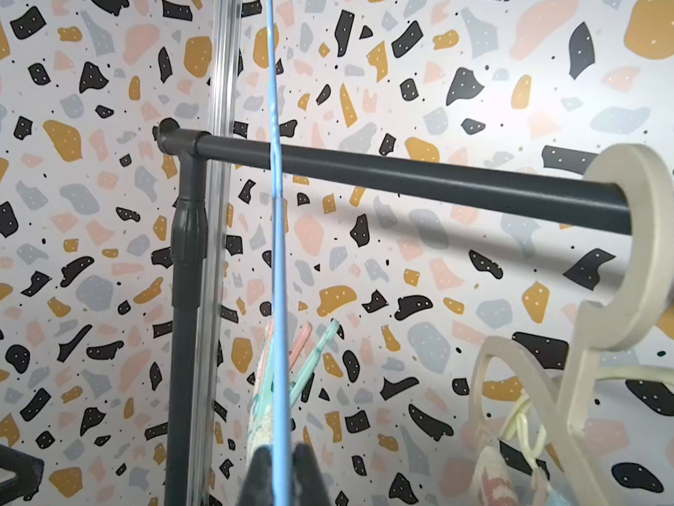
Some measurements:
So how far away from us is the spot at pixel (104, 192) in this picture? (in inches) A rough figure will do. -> It's 25 inches away.
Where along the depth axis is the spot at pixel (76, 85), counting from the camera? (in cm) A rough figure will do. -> 57 centimeters or so.
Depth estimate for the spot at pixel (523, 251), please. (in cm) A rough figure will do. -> Maybe 53 centimeters.
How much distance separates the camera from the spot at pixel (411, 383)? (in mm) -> I'd say 623 millimeters.
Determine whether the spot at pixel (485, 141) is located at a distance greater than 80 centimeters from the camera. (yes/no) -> no
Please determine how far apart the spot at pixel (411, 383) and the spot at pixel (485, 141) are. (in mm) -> ~306 millimeters
